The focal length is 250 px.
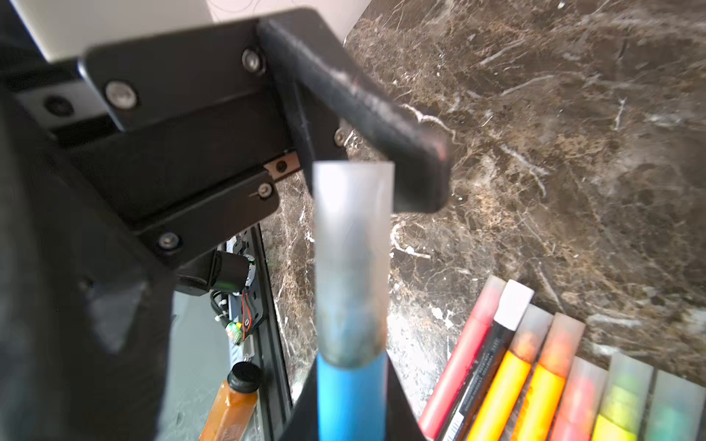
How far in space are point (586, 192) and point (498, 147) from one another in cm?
7.7

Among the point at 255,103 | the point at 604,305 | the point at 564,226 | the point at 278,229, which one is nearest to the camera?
the point at 255,103

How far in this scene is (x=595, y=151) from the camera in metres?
0.187

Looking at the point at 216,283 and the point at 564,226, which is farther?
the point at 216,283

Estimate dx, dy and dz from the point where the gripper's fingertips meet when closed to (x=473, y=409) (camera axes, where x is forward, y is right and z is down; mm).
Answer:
(86, 89, 80)

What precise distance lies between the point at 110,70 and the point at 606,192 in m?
0.270

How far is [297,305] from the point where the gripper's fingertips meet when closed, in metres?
0.281

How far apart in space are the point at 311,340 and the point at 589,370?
0.265 meters

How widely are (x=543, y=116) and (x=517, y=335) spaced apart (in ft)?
0.574

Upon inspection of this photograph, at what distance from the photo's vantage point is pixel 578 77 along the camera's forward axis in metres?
0.208

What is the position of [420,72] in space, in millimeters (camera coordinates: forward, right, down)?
(334, 93, -185)

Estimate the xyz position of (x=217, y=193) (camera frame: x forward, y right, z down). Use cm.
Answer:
(9.3, -5.1, -0.9)

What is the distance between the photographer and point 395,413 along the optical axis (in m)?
0.062

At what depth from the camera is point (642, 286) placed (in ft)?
0.502

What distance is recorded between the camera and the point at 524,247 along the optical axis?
19.9cm

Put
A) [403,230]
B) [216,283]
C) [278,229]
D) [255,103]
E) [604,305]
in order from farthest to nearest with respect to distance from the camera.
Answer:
[278,229]
[216,283]
[403,230]
[604,305]
[255,103]

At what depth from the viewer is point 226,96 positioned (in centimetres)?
8.5

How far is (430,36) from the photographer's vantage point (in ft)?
1.124

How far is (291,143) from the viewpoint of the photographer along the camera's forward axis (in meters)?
0.109

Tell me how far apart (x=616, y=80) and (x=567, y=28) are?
2.82 inches

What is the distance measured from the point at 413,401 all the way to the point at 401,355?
0.114ft

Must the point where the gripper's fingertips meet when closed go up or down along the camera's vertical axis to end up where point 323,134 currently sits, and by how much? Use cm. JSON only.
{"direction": "up", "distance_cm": 8.2}

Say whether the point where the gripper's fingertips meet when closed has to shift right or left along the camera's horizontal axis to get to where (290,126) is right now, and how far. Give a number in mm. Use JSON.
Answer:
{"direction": "left", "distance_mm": 25}

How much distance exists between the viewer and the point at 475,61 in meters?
0.281

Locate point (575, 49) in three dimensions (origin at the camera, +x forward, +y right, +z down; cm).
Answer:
(21.7, 19.7, -13.9)

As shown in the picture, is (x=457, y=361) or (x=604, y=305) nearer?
(x=604, y=305)
